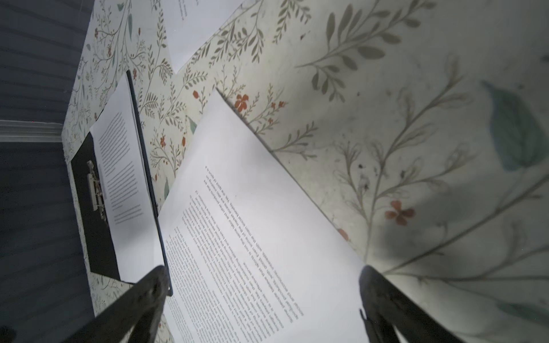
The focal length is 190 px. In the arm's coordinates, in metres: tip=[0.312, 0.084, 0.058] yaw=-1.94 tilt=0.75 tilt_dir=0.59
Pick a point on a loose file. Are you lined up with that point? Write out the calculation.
Loose file: pixel (252, 222)
Spot straight below the gripper: (304, 241)
Error right in the picture ~ -0.048 m
Error up in the picture ~ 0.003 m
Picture right, in the arm's axes = (cos(yaw), sin(yaw)) = (cos(-1.94), sin(-1.94)) = (-0.361, -0.933)
Picture up, in the arm's axes = (-sin(yaw), cos(yaw)) = (0.933, -0.361)
Move = error right * picture right + error up * picture up = -0.048 * (-0.361, -0.933) + 0.003 * (0.933, -0.361) = (0.020, 0.044) m
Target = tip + move = (0.312, 0.084) + (0.020, 0.044) = (0.332, 0.128) m
Distance to move = sqrt(0.020**2 + 0.044**2) = 0.048 m
Lined up (within 0.02 m)? 0.048 >= 0.02, so no
